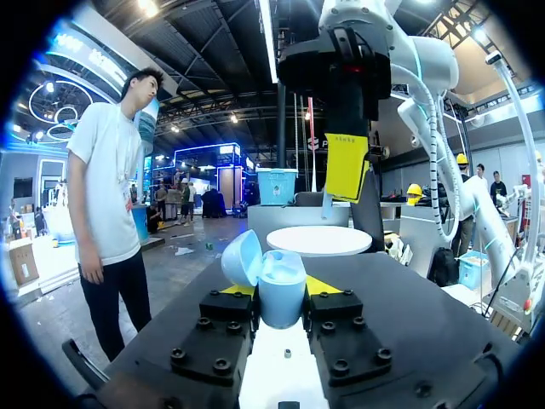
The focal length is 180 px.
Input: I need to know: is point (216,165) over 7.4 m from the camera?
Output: no
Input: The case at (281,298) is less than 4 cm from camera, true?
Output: no
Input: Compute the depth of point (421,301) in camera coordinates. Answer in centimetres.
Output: 27.4 cm
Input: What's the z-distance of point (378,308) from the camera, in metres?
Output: 0.295 m
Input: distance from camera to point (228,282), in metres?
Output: 0.454 m
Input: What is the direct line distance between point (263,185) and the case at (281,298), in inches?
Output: 57.2 in
